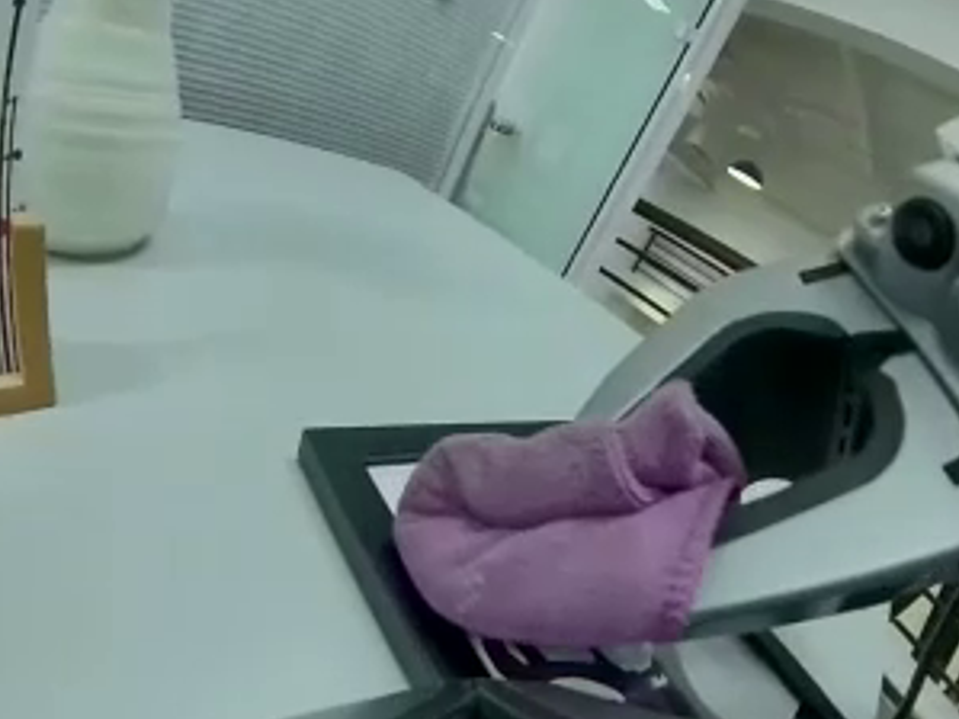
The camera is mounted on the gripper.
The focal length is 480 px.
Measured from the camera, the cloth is 4.0 inches away.
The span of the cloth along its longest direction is 3.1 inches.
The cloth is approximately 1.9 inches in width.
